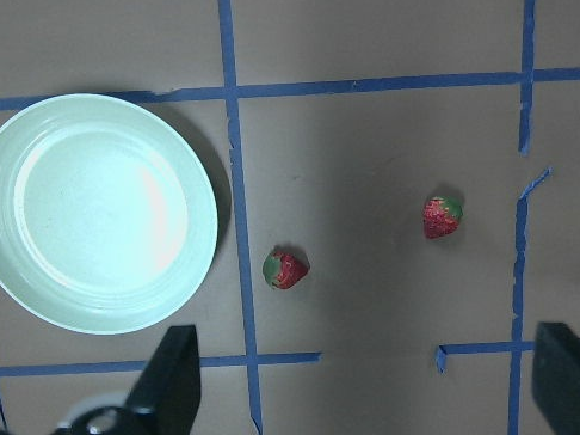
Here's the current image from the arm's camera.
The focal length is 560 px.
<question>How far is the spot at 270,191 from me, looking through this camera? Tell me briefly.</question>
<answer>46.8 centimetres.</answer>
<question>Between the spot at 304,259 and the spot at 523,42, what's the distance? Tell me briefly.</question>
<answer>They're about 25.0 centimetres apart.</answer>
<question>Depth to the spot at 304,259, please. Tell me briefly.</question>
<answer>Somewhere near 48.2 centimetres.</answer>
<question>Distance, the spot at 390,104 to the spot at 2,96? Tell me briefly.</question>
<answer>31.1 centimetres</answer>
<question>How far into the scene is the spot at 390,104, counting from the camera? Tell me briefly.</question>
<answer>It's roughly 44.4 centimetres from the lens.</answer>
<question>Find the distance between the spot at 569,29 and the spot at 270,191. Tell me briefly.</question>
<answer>It's about 27.1 centimetres.</answer>
